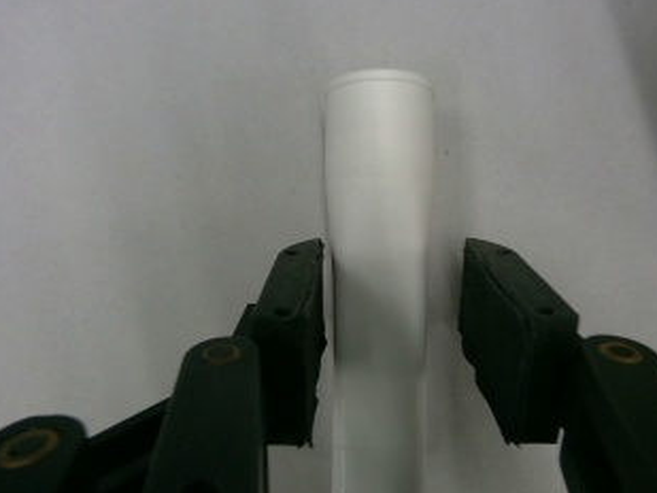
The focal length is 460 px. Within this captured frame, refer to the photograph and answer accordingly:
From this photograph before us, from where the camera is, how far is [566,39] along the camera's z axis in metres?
0.113

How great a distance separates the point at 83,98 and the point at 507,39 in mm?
109

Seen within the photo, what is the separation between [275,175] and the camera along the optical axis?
0.117 metres

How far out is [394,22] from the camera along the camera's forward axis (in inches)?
4.58

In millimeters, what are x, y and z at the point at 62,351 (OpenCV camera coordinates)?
(-67, 26, 119)

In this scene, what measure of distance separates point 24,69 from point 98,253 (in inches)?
2.06

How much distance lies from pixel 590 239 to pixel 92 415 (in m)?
0.131

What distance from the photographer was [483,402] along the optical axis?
111mm

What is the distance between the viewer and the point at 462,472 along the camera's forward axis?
4.36 inches

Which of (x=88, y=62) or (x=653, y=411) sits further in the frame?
(x=88, y=62)

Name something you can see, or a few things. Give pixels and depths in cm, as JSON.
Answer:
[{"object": "short white tube", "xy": [377, 236], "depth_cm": 8.2}]

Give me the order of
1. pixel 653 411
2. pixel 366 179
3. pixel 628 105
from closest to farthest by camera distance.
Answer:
1. pixel 653 411
2. pixel 366 179
3. pixel 628 105

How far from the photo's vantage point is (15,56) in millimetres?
124

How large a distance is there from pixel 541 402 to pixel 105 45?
0.129m

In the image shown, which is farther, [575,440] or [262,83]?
[262,83]

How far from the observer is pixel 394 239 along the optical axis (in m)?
0.082

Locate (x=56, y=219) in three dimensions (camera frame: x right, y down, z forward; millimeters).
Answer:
(-69, -7, 121)

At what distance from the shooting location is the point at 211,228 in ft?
0.386
